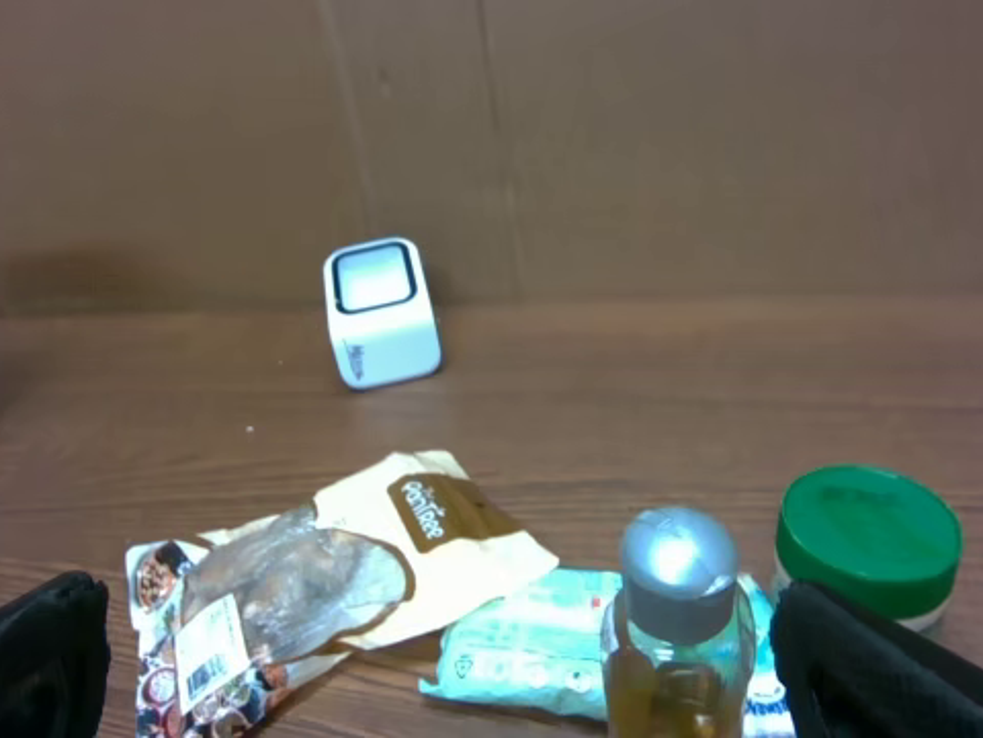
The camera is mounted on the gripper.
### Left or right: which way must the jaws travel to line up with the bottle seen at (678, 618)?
right

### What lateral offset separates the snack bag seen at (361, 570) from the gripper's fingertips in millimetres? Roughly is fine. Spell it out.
left: fifty-five millimetres

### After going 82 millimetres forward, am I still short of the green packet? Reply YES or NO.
YES

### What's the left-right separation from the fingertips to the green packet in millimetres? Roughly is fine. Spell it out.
right: twenty-nine millimetres

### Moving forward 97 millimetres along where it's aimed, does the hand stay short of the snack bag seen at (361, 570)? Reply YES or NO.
YES

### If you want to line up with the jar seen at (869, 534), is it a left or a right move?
right

